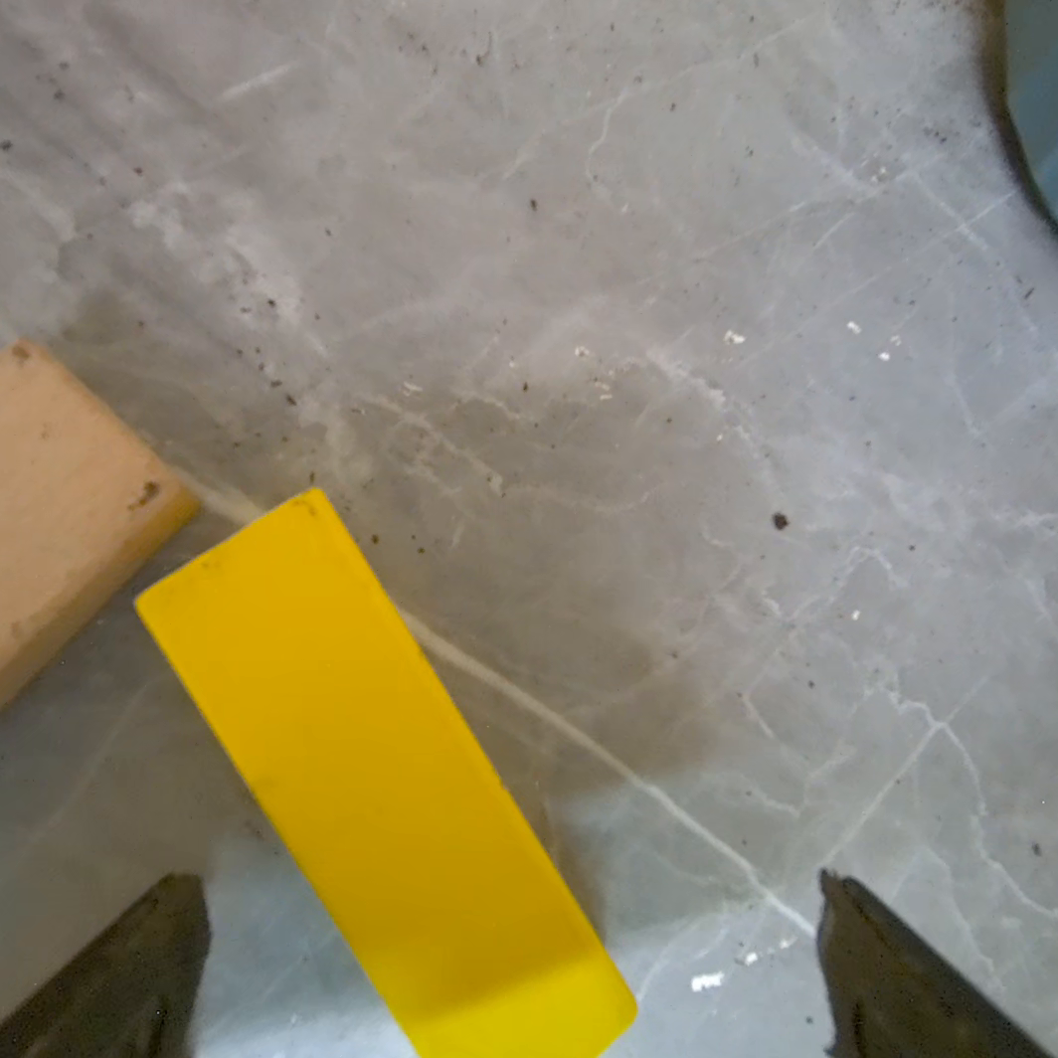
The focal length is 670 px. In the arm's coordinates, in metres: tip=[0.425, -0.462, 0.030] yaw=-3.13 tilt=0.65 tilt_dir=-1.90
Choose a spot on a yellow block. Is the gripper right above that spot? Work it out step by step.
Yellow block: at (375, 796)
Spot straight below the gripper: (492, 903)
Offset right in the picture ≈ -0.017 m
Offset up in the picture ≈ 0.015 m
Picture right, in the arm's axes = (cos(yaw), sin(yaw)) = (cos(-3.13), sin(-3.13)) = (-1.000, -0.012)
Picture up, in the arm's axes = (-sin(yaw), cos(yaw)) = (0.012, -1.000)
Move = offset right × picture right + offset up × picture up = -0.017 × (-1.000, -0.012) + 0.015 × (0.012, -1.000) = (0.017, -0.015) m
Target = tip + move = (0.425, -0.462) + (0.017, -0.015) = (0.442, -0.477) m
Distance to move = √(0.017² + (-0.015)²) = 0.023 m
Lined up (within 0.02 m)? 0.023 ≥ 0.02, so no
